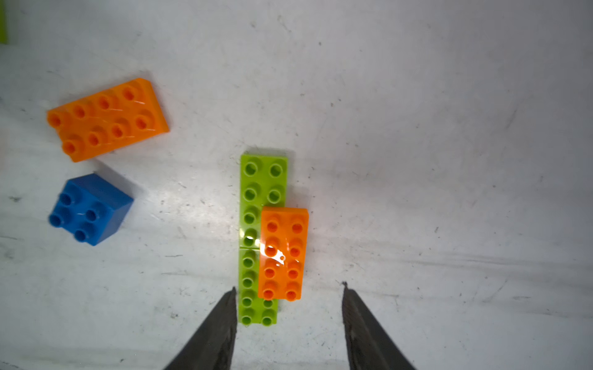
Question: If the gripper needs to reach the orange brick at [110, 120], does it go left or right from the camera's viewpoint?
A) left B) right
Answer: A)

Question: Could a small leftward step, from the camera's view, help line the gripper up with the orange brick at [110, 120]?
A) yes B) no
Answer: A)

